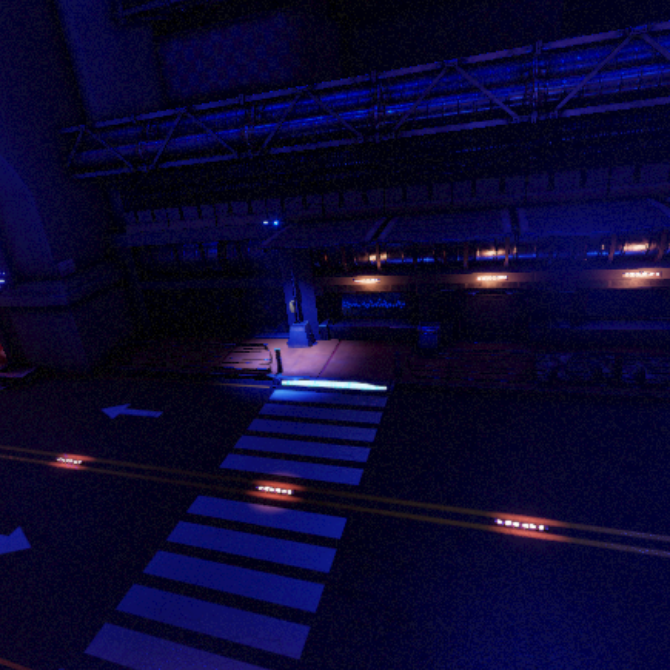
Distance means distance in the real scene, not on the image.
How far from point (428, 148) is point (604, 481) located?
1341 centimetres

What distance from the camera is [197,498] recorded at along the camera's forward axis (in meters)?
14.1

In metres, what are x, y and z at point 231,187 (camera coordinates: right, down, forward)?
(-4.66, -6.52, 21.69)

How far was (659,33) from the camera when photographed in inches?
663

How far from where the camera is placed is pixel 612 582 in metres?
10.8

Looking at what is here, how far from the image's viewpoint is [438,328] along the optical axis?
68.1ft

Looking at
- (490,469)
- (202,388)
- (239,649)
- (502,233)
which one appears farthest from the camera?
(202,388)

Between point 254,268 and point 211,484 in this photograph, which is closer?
point 211,484

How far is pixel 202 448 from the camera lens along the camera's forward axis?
16.4 m

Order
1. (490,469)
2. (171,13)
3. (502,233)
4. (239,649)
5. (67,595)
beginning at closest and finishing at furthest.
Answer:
(239,649), (67,595), (490,469), (502,233), (171,13)

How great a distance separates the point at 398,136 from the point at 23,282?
58.5 ft

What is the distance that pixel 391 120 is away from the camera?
17.7 meters

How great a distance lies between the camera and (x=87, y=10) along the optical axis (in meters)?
21.2

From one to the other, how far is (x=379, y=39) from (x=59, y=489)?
89.0 ft

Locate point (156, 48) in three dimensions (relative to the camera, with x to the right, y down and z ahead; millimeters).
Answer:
(-8617, -13636, 23230)

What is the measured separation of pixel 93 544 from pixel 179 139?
15470mm

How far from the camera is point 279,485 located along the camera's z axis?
14.4m

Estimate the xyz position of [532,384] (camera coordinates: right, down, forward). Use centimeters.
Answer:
(686, 178, 1814)

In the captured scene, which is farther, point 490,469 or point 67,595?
point 490,469

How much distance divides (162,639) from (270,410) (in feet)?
30.0

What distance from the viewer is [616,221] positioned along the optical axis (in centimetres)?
1520

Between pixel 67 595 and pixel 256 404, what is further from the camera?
pixel 256 404

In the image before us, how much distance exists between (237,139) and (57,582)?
16129 millimetres
